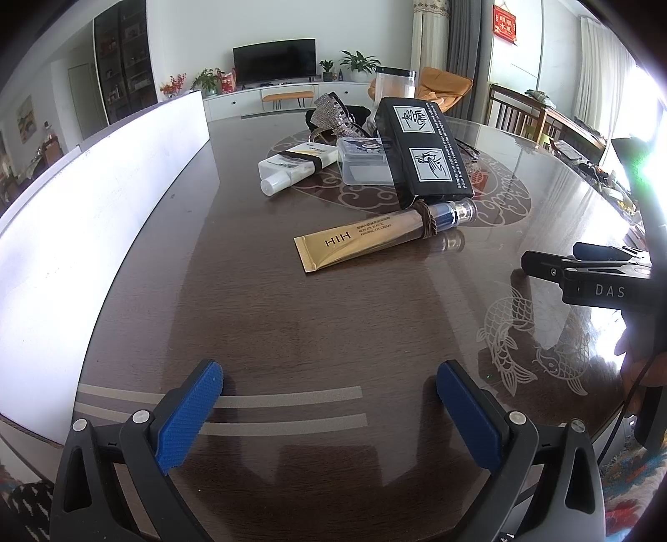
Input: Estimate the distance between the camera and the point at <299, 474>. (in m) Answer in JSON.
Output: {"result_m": 0.087}
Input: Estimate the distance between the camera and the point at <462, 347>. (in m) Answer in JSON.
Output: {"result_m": 0.124}
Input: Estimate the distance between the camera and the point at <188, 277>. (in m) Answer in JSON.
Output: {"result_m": 0.159}
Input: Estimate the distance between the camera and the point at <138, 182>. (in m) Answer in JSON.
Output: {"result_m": 0.187}
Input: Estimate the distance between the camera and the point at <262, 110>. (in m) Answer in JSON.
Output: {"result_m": 2.214}
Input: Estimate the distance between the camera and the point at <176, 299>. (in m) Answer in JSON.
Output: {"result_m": 0.147}
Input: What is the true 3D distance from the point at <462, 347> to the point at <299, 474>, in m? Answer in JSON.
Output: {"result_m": 0.104}
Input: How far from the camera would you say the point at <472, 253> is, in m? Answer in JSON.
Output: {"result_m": 0.172}
